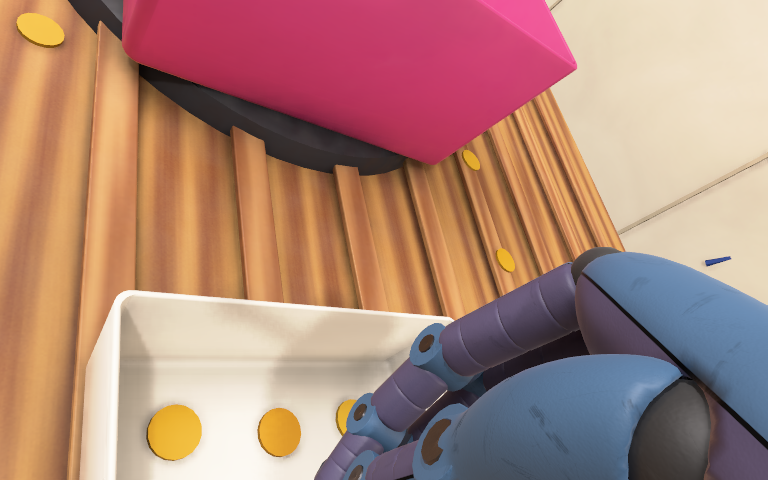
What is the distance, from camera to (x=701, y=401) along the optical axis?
0.076 m

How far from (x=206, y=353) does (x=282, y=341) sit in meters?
0.055

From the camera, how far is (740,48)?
4.147 ft

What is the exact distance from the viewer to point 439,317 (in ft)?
1.462

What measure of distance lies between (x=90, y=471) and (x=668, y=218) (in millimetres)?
1391

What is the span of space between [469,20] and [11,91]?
0.394 metres

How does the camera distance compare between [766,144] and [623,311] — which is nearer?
[623,311]

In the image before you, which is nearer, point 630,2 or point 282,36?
point 282,36

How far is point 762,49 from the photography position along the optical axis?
122.8 cm

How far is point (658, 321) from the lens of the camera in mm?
91

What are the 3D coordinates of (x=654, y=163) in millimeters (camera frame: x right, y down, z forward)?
(722, -204, 1379)

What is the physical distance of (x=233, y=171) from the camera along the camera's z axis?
0.519m

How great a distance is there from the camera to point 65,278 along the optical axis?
371 millimetres

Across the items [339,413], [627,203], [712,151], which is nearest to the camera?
[339,413]

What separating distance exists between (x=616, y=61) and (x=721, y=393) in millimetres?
1658

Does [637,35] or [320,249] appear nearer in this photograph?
[320,249]

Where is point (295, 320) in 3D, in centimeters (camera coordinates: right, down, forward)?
(-6.3, 5.8, 37.0)

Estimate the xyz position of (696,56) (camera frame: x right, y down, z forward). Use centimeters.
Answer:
(81.0, -47.6, 134.0)

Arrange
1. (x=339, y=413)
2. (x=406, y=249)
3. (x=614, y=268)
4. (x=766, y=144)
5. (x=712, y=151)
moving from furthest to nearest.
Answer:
1. (x=712, y=151)
2. (x=766, y=144)
3. (x=406, y=249)
4. (x=339, y=413)
5. (x=614, y=268)

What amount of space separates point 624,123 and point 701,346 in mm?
1555

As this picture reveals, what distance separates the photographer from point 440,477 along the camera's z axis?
0.112m

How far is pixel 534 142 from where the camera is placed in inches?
41.16
